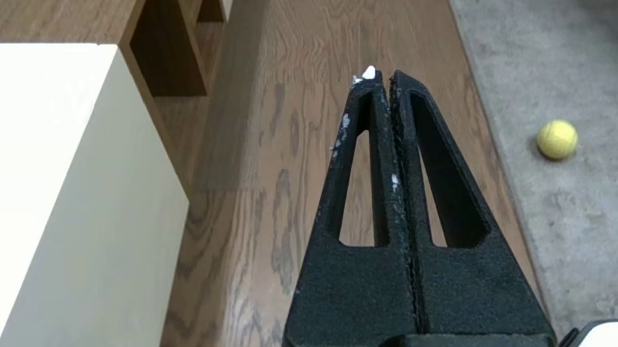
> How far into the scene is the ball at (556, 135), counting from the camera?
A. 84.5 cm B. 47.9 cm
A
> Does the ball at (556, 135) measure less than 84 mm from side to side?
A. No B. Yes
B
